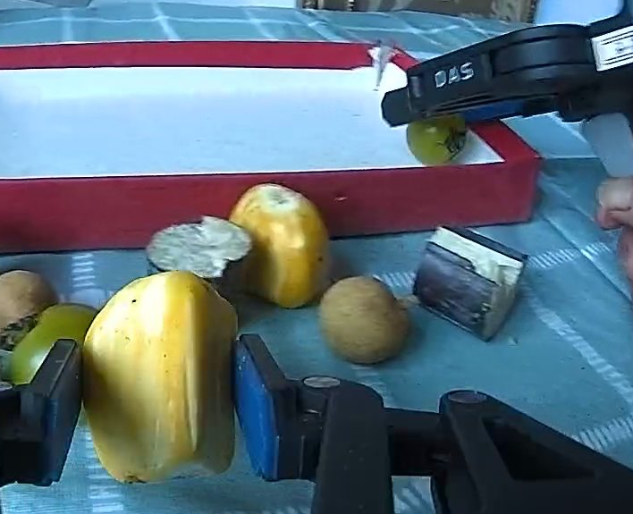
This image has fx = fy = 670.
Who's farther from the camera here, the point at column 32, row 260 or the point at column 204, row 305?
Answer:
point at column 32, row 260
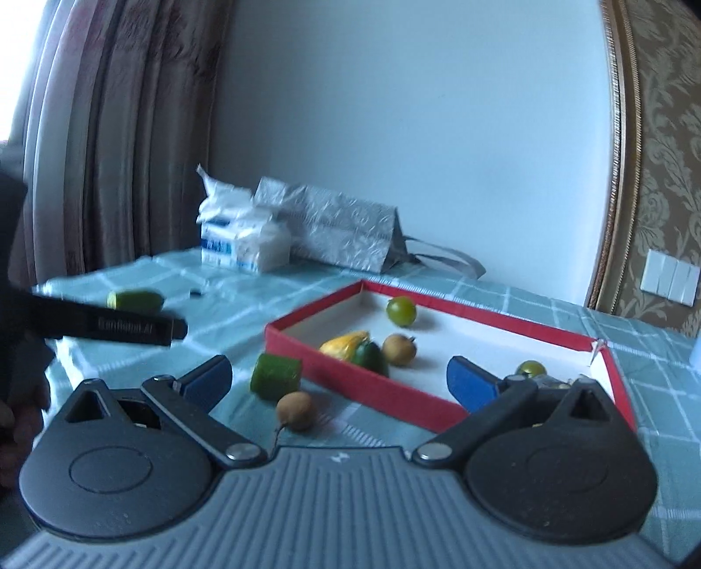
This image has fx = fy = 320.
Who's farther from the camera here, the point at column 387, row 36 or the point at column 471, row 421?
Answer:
point at column 387, row 36
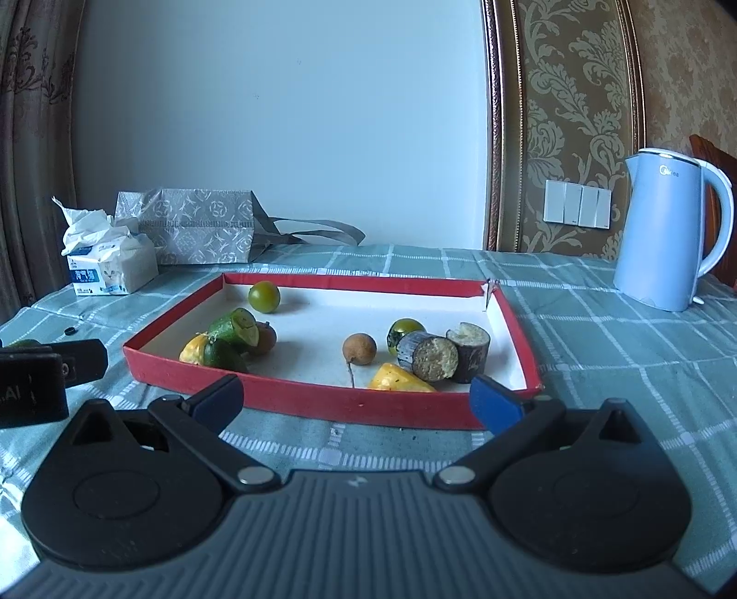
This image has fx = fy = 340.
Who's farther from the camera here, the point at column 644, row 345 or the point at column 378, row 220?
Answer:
point at column 378, row 220
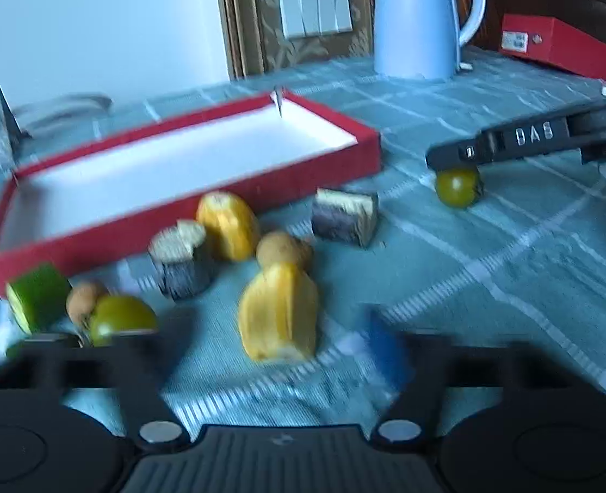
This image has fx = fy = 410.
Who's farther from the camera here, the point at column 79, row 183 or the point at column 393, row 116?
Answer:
point at column 393, row 116
